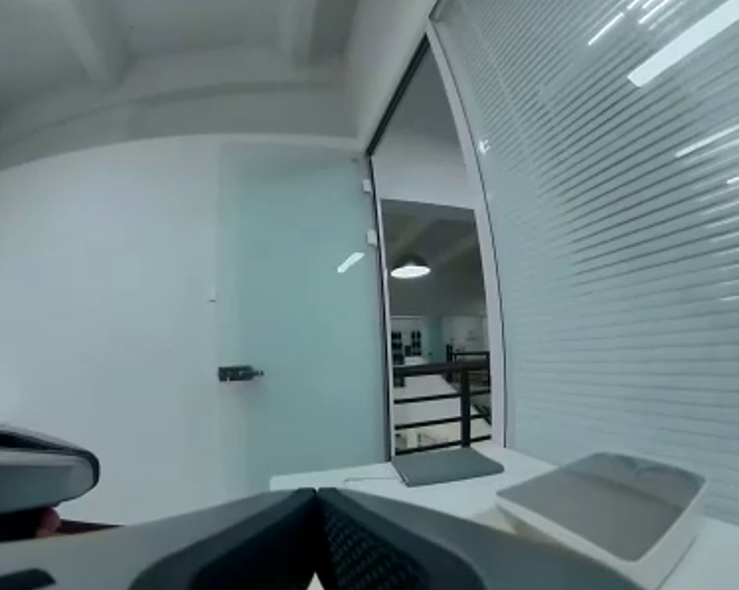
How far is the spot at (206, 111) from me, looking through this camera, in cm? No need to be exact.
~172 centimeters

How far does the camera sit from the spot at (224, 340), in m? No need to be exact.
~1.36 meters

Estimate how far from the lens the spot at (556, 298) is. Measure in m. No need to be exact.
~0.63 meters

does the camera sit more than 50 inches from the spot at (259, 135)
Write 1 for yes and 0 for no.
1

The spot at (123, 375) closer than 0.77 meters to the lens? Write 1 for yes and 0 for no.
0

